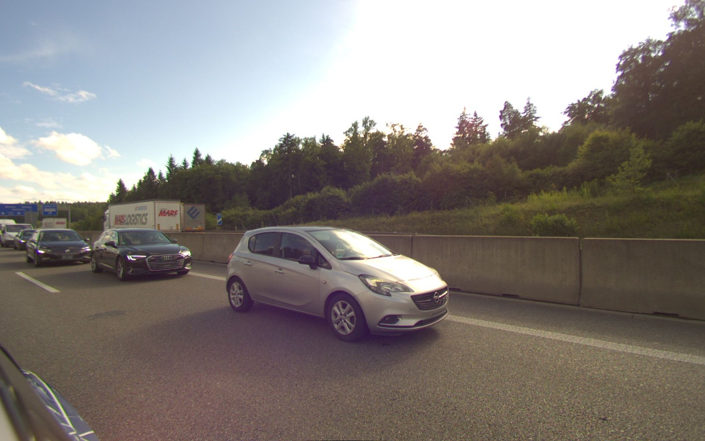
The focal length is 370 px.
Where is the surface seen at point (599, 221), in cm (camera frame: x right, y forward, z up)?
(1684, 2450, -12)

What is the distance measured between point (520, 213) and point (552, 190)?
9.16 metres

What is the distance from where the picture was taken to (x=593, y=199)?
26623 mm

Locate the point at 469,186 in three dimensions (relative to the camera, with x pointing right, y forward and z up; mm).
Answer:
(13059, 39208, 3454)

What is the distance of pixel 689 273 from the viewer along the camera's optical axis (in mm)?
5548

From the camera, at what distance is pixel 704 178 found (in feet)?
86.5

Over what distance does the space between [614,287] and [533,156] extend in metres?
54.3

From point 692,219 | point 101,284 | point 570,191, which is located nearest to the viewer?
point 101,284

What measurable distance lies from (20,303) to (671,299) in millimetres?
11774

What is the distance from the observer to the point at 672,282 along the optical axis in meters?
5.69

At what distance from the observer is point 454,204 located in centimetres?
3910

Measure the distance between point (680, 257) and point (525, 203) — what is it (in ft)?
96.3

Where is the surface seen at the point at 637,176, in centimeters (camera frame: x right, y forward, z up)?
(1936, 2441, 273)

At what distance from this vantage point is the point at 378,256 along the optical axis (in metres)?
5.16

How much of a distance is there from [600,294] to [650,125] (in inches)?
2492

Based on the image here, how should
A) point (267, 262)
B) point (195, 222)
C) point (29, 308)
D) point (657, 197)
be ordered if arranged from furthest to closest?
point (195, 222) → point (657, 197) → point (29, 308) → point (267, 262)

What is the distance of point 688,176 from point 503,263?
101 ft

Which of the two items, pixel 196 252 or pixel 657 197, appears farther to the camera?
pixel 657 197

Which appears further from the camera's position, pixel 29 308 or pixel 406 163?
pixel 406 163

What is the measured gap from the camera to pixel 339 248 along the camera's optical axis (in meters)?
6.54

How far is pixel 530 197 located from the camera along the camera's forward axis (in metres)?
31.0

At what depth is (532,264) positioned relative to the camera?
6980 mm

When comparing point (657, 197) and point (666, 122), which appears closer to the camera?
point (657, 197)
